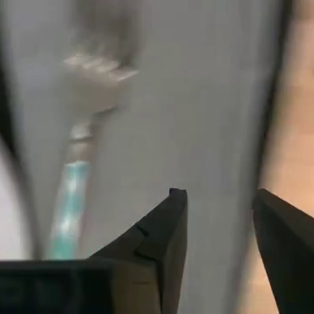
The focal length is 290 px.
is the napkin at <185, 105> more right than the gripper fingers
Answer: no
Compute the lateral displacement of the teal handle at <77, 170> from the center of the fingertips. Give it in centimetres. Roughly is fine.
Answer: Maybe 8cm to the left.
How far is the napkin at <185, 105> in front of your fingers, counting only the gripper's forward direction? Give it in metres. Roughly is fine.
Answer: That'd be 0.05m.
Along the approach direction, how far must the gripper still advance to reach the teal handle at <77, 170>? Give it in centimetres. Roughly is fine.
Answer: 5cm in the pointing direction.
